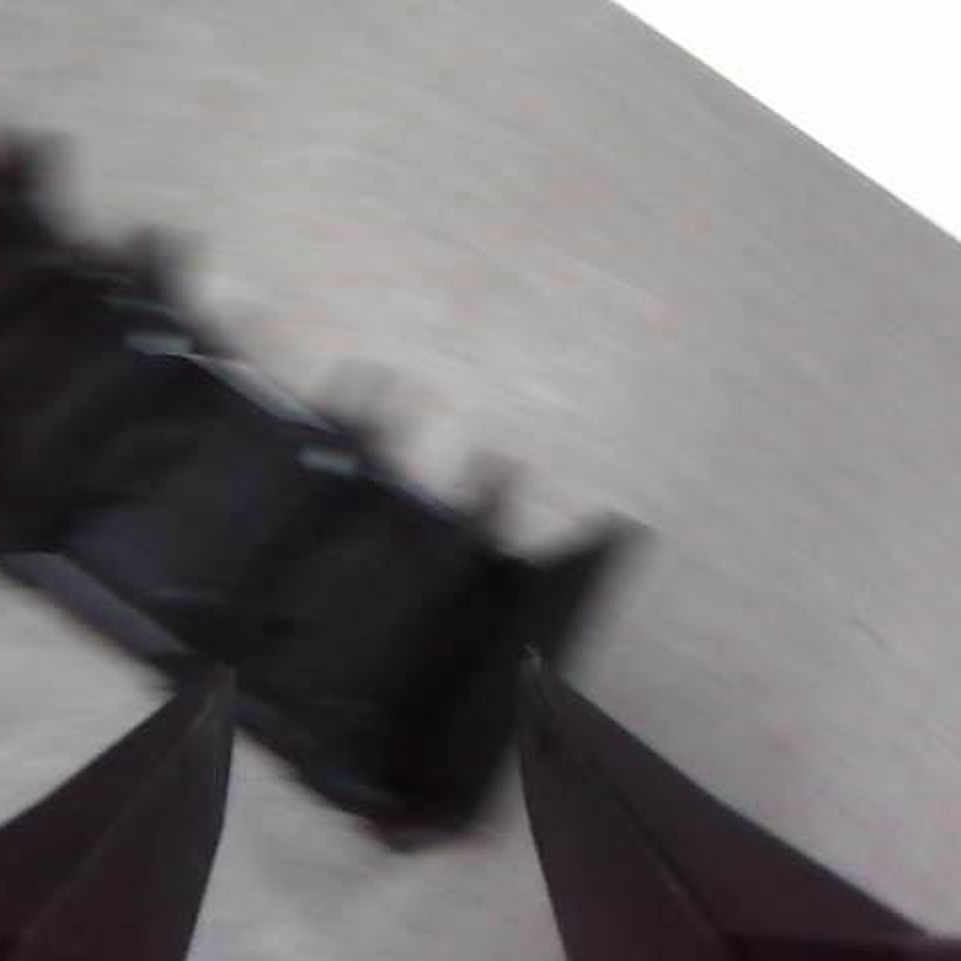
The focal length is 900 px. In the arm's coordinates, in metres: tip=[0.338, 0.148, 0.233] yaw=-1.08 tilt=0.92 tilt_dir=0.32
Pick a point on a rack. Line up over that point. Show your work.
Rack: pixel (221, 523)
Spot straight below the gripper: (231, 879)
Gap right in the picture ≈ -0.017 m
Gap up in the picture ≈ 0.119 m
Picture right, in the arm's axes = (cos(yaw), sin(yaw)) = (cos(-1.08), sin(-1.08)) = (0.471, -0.882)
Picture up, in the arm's axes = (-sin(yaw), cos(yaw)) = (0.882, 0.471)
Move = gap right × picture right + gap up × picture up = -0.017 × (0.471, -0.882) + 0.119 × (0.882, 0.471) = (0.097, 0.071) m
New position = tip + move = (0.338, 0.148) + (0.097, 0.071) = (0.435, 0.219) m
Length of the move = √(0.097² + 0.071²) = 0.120 m
Lined up before the move (within 0.02 m)? 0.120 ≥ 0.02, so no
